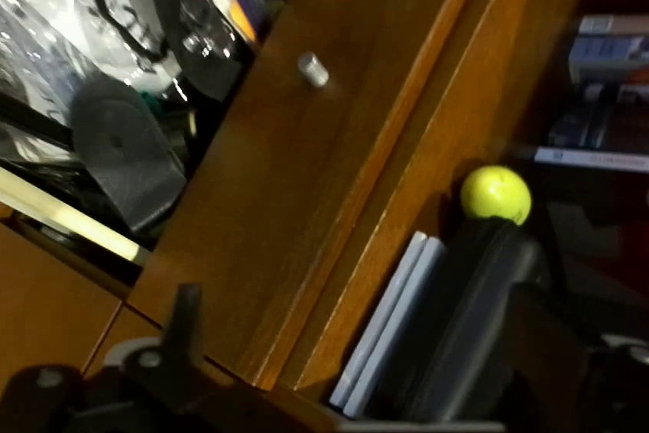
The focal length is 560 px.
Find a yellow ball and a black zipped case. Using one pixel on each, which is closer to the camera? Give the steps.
Yellow ball: pixel (496, 196), depth: about 32.0 cm
Black zipped case: pixel (468, 321), depth: about 27.7 cm
Comparison: 27.7 < 32.0
Closer: black zipped case
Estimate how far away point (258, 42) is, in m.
0.401
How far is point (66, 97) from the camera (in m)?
0.357
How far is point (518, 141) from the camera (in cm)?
38.3
